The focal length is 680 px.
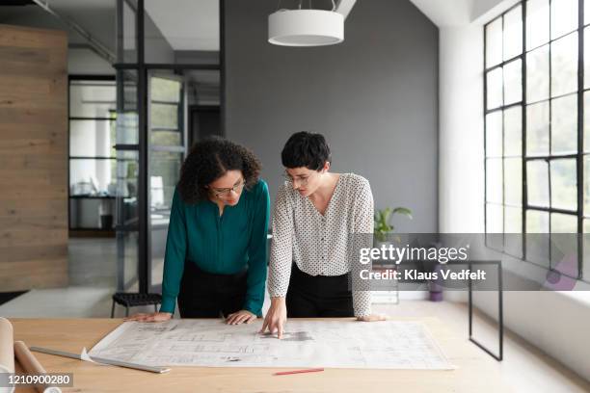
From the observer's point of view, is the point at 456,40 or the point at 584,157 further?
the point at 456,40

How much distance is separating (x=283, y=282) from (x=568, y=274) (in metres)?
3.01

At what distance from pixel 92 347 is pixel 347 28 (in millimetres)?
5416

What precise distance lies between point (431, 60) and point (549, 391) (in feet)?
12.8

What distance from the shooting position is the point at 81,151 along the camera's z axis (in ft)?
41.2

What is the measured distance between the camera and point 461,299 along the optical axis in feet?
22.1

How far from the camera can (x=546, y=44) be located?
509cm

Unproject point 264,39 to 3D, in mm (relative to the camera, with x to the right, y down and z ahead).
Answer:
(-305, -1575, 6816)

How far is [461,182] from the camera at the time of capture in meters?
6.65

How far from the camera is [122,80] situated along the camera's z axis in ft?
22.4

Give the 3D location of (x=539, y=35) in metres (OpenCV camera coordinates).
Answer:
(1.89, -1.25, 5.23)

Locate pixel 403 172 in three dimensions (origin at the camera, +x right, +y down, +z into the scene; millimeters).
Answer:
(1111, -242, 6945)

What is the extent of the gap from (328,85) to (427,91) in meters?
1.02

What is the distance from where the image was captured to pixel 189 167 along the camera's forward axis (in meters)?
2.53

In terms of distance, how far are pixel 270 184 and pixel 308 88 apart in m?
1.05

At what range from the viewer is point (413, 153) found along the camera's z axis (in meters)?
6.93

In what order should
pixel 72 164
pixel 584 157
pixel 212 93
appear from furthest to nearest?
pixel 72 164 > pixel 212 93 > pixel 584 157

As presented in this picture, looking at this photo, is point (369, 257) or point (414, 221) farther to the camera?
point (414, 221)

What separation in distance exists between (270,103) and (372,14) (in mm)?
1372

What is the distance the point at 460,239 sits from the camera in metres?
6.64

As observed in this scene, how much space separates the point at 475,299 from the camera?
6.39 meters

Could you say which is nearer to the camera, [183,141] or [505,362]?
[505,362]

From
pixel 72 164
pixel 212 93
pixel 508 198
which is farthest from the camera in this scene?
pixel 72 164
